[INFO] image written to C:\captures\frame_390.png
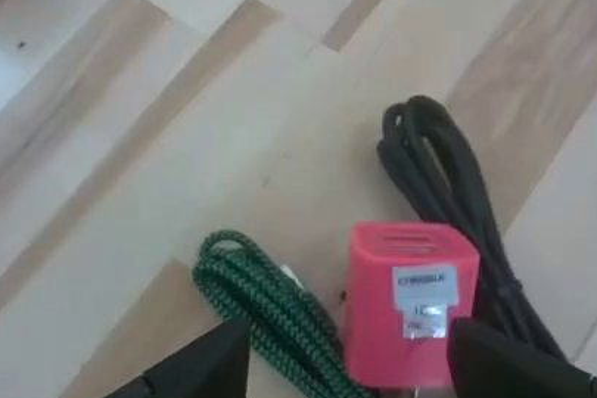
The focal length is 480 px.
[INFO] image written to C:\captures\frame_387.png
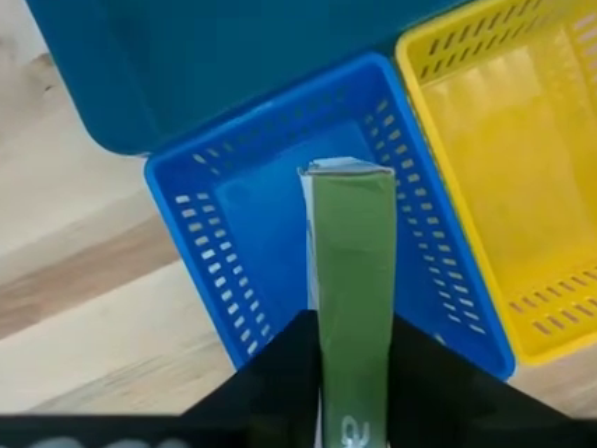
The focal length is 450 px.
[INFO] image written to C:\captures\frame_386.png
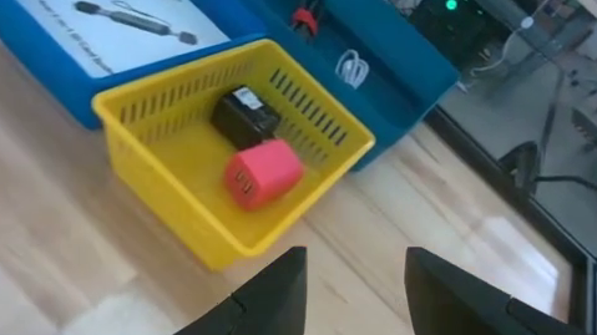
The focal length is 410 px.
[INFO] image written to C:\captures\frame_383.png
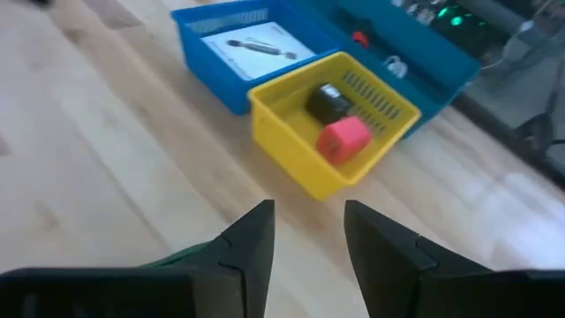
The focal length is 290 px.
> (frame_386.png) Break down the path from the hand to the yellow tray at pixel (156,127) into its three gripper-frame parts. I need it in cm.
11 centimeters left, 0 centimeters up and 16 centimeters forward
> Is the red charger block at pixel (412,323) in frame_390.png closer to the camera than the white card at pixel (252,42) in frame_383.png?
yes
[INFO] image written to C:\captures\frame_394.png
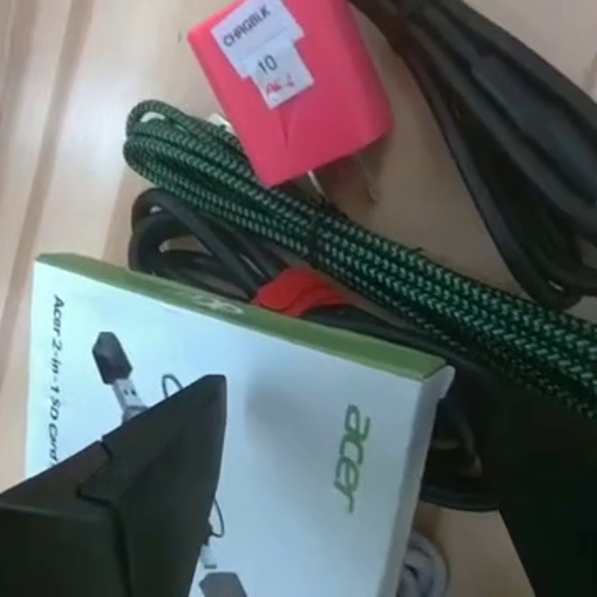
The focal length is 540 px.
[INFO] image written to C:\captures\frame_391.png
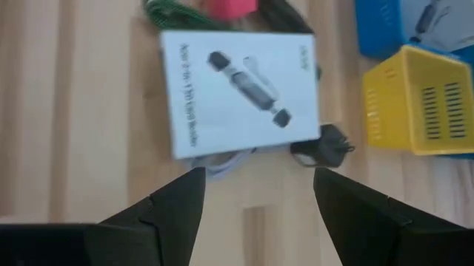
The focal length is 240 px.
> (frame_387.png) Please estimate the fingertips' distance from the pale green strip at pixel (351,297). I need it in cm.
3 centimeters
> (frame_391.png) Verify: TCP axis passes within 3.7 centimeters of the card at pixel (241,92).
yes
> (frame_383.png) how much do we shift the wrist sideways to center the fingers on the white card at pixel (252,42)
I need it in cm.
5 centimeters left
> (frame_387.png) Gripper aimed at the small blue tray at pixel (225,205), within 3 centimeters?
no
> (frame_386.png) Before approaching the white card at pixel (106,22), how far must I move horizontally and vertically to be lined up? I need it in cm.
15 centimeters left and 7 centimeters up
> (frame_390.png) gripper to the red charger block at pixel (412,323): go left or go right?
right
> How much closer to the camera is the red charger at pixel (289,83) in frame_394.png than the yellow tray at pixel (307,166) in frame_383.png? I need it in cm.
12 centimeters
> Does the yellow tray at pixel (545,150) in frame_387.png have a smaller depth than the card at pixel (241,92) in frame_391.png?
no
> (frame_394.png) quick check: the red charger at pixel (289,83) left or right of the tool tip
left
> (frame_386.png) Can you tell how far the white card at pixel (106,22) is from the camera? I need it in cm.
26 centimeters
